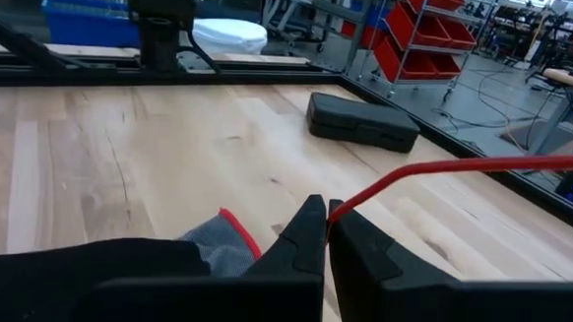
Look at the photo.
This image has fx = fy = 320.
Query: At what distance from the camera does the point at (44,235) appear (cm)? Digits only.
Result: 23.1
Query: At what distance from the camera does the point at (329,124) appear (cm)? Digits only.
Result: 44.3
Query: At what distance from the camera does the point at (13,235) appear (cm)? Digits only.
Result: 22.7
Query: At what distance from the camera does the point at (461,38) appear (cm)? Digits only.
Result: 326.4
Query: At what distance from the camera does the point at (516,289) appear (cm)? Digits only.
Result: 3.5
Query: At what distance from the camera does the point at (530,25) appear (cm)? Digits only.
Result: 440.1
